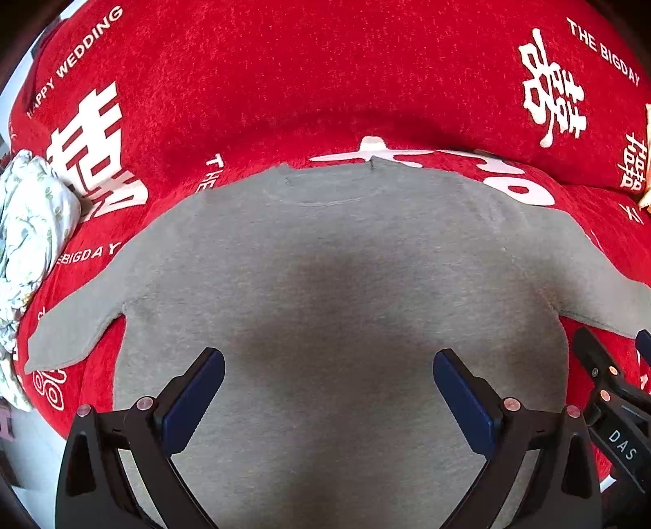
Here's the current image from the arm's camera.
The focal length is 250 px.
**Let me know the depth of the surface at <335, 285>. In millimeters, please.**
The camera is 200 mm from the surface at <335, 285>.

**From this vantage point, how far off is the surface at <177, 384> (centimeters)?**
7.3 cm, roughly.

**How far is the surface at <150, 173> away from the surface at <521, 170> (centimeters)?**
Best guess: 64.7 cm.

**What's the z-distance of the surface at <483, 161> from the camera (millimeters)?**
The surface at <483, 161> sits about 317 mm away.

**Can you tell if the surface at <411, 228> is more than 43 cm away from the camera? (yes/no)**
no

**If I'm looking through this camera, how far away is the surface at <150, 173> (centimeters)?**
Roughly 36.5 cm from the viewpoint.

